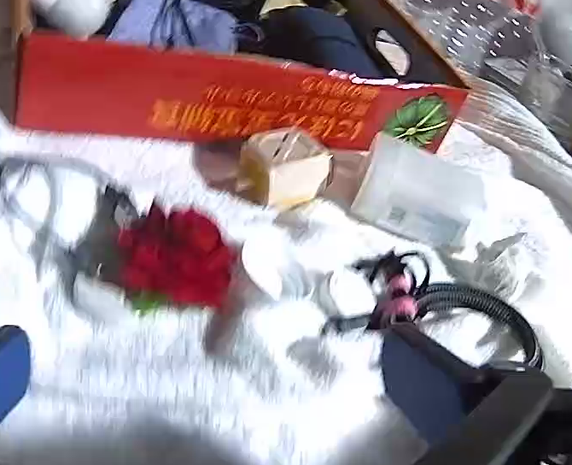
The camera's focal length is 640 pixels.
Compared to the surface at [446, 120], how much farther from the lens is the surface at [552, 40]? 0.29 meters
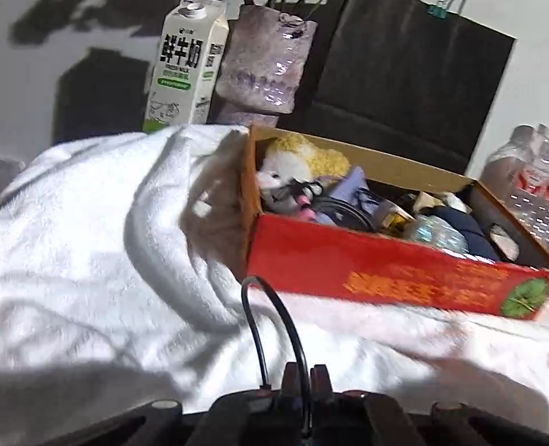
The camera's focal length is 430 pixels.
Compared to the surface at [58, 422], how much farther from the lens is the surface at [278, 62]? 0.39 meters
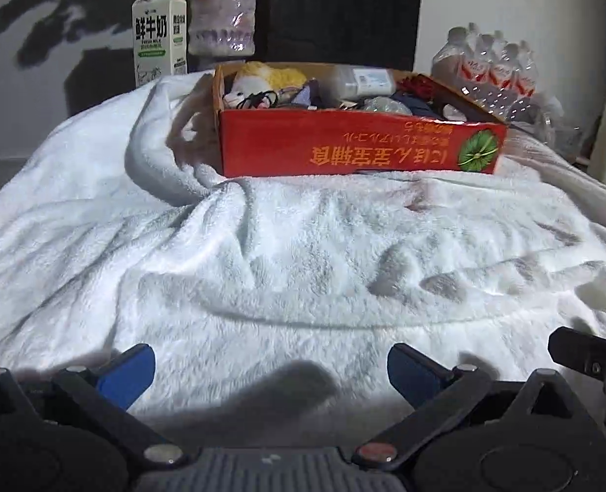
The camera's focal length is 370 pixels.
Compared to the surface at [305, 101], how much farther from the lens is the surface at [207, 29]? 0.08 meters
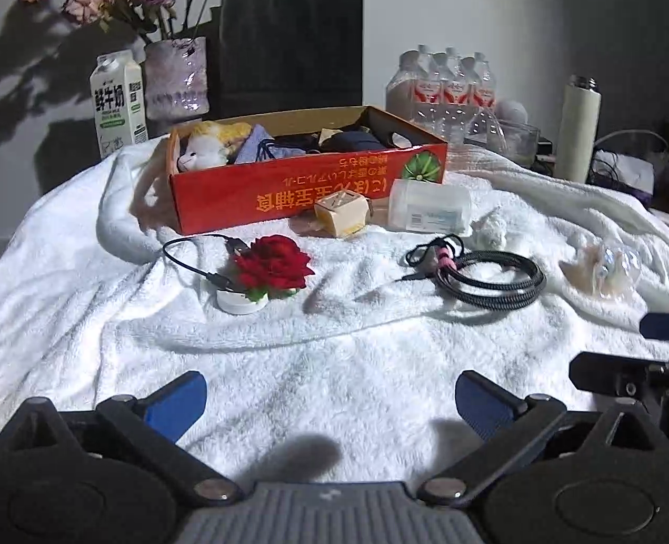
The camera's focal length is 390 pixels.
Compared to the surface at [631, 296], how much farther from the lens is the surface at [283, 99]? 0.34 meters
